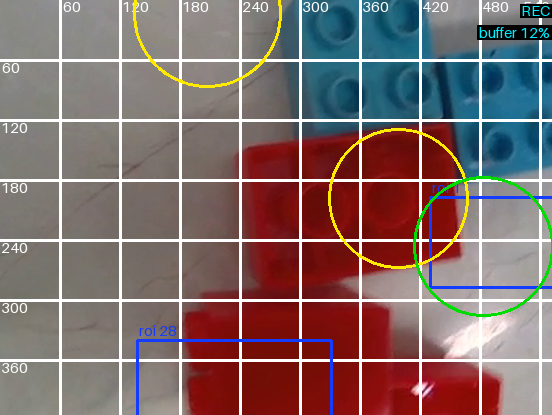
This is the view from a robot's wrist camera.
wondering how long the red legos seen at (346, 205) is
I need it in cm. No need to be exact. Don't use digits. Five centimetres
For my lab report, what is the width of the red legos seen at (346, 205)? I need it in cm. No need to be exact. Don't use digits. Three centimetres
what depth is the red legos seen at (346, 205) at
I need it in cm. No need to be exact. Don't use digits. Thirteen centimetres
